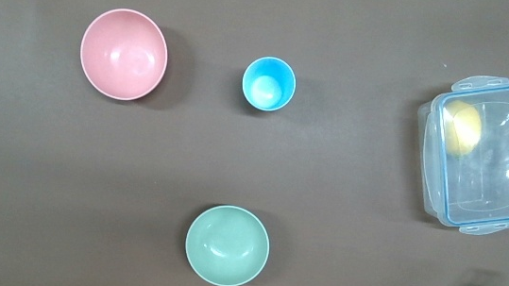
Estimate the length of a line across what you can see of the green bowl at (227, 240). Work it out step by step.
True size ≈ 13.8 cm
Edge pixels: (186, 246), (268, 246)
Size in the image = 268 - 186 = 82 px
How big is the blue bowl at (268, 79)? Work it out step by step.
True size ≈ 8.5 cm
Edge pixels: (269, 57), (269, 110)
Size in the image = 110 - 57 = 53 px
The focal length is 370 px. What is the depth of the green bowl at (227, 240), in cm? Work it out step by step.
Depth = focal length · true size / size in the image = 370 · 13.8 / 82 = 62.3 cm
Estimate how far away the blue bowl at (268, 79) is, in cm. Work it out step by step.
Depth = focal length · true size / size in the image = 370 · 8.5 / 53 = 59.3 cm
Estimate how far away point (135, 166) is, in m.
0.628
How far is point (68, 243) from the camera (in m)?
0.651
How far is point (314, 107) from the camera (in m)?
0.604
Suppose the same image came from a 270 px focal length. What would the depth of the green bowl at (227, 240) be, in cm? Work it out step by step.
Depth = focal length · true size / size in the image = 270 · 13.8 / 82 = 45.4 cm
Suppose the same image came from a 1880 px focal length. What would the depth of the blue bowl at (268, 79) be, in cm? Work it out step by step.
Depth = focal length · true size / size in the image = 1880 · 8.5 / 53 = 301.5 cm
